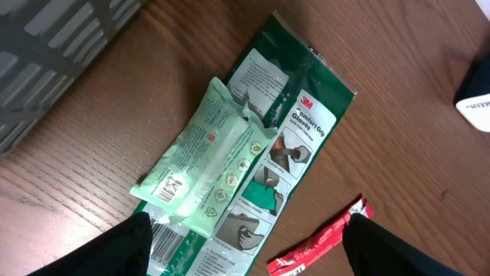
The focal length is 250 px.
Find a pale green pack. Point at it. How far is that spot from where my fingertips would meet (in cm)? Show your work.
Where the fingertips would meet: at (244, 226), depth: about 9.5 cm
Pale green pack: at (191, 182), depth: about 21.9 cm
Ahead = object depth - fingertip depth = 21.9 - 9.5 = 12.4 cm
Right of the fingertips: about -4.7 cm
Down from the fingertips: about 0.5 cm
Straight-line distance = sqrt(ahead^2 + right^2 + down^2) = sqrt(12.4^2 + (-4.7)^2 + 0.5^2) = 13.3 cm
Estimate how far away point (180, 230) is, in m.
0.237
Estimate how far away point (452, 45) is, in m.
0.365
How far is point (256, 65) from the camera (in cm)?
25.7
